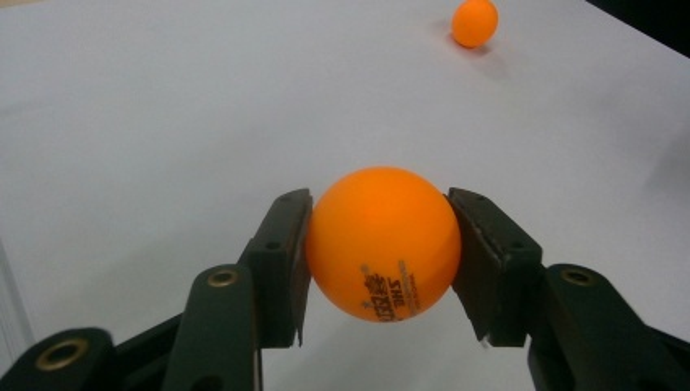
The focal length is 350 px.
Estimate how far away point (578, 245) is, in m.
0.224
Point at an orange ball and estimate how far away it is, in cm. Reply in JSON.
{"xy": [476, 18], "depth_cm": 30.3}
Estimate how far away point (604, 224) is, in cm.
23.8
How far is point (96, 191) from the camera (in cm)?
18.9
